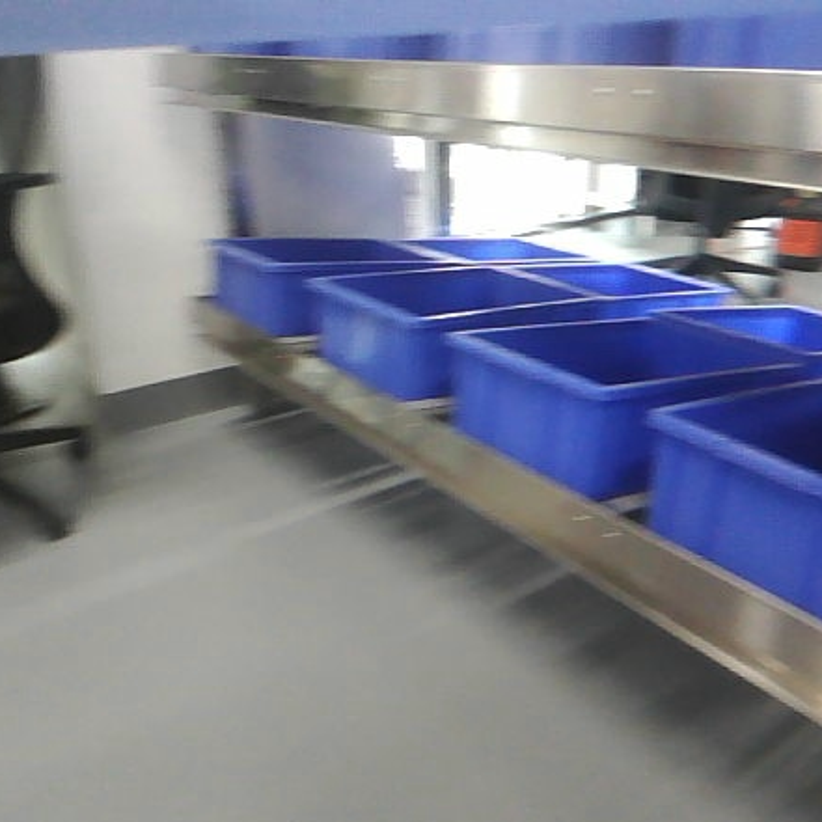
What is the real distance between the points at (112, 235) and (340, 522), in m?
0.94
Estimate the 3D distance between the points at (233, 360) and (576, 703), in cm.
148.0
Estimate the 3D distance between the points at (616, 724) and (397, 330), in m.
0.76
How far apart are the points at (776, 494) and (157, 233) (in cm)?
180.1
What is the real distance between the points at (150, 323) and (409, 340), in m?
1.02
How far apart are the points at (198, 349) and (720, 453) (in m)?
1.70
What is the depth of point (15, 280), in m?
2.06
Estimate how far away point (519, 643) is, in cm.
154.9
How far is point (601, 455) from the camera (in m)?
1.28
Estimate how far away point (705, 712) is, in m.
1.39
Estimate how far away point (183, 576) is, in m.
1.81
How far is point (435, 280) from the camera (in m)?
1.95
